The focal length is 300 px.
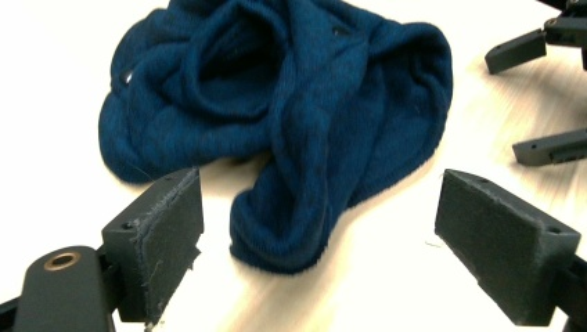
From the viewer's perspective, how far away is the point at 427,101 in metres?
0.209

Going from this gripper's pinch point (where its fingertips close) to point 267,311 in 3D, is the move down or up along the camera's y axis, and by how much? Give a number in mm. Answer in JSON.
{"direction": "down", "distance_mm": 69}

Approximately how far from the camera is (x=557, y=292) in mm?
65

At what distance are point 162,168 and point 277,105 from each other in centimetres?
7.9

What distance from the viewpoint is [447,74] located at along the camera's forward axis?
0.700ft

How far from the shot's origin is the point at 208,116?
0.180 meters

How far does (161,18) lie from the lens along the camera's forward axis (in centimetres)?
20.5

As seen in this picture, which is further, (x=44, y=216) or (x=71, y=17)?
(x=71, y=17)

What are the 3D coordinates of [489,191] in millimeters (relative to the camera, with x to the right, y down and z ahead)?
(51, 7, 78)

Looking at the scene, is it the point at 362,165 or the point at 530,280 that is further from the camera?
the point at 362,165

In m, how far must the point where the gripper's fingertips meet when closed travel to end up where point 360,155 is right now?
0.069

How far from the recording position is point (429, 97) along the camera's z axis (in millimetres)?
209

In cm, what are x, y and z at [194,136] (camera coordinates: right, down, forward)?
(-5.8, -1.8, 17.5)

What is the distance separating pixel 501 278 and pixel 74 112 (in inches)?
10.00

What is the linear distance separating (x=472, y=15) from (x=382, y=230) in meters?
0.270

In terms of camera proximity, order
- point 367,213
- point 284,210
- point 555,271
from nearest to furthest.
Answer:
1. point 555,271
2. point 284,210
3. point 367,213

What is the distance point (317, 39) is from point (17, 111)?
210 millimetres

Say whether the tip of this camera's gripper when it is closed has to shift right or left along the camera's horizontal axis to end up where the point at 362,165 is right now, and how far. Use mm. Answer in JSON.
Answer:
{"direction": "right", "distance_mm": 30}

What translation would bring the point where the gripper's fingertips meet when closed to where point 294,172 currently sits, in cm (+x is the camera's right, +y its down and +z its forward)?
(-0.9, -0.5, 3.0)

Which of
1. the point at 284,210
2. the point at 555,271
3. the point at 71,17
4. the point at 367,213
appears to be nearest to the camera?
the point at 555,271

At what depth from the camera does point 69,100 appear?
0.214m

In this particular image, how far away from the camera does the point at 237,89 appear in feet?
0.641

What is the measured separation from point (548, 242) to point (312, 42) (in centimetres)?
13.7

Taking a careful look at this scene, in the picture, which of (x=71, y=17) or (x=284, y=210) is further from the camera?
(x=71, y=17)

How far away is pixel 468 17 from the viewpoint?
1.016 feet

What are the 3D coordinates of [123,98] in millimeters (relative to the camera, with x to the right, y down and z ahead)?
(-110, -44, 194)
